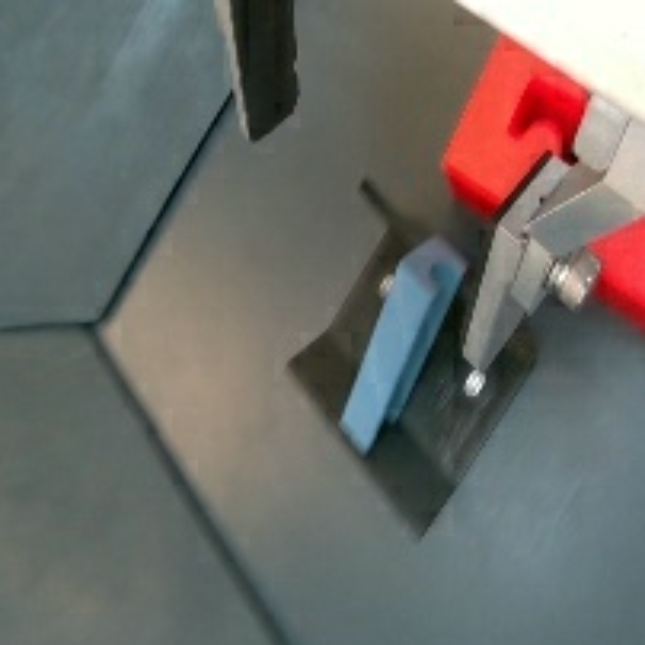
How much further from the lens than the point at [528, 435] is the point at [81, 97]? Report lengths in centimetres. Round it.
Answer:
8
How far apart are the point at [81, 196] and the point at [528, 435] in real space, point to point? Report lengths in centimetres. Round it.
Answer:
37
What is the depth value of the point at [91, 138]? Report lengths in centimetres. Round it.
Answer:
40
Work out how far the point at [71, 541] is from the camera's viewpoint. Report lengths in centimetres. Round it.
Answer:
36
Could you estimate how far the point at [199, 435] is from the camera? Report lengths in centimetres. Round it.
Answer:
40
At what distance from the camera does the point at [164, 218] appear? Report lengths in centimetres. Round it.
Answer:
43
